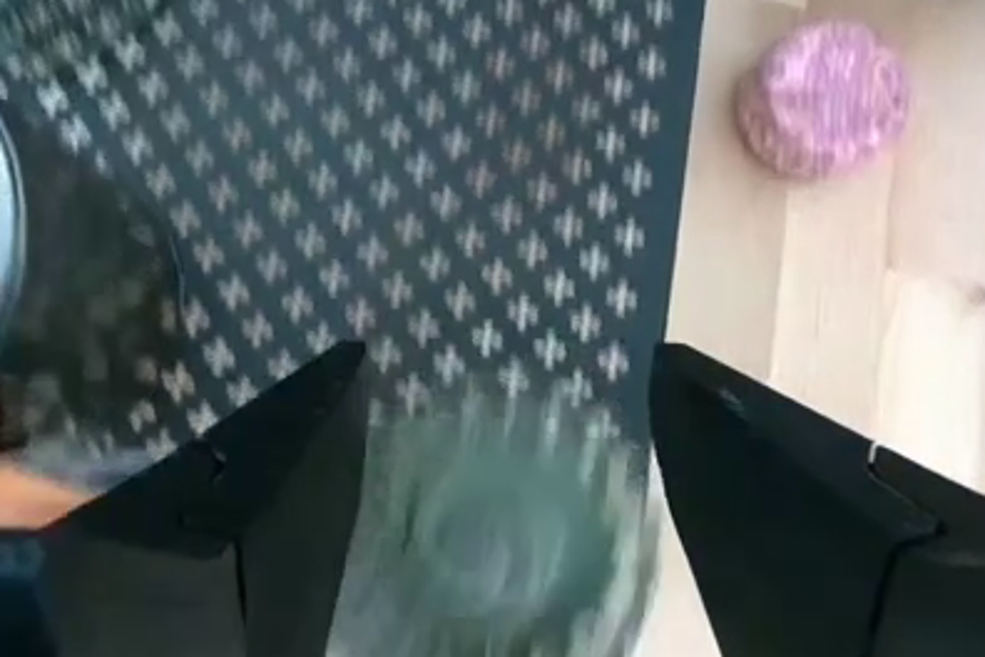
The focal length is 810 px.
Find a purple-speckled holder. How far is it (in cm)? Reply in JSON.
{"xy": [819, 105], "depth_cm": 32.3}
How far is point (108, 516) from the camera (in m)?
0.060
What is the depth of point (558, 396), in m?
0.200
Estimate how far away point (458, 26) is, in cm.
21.7
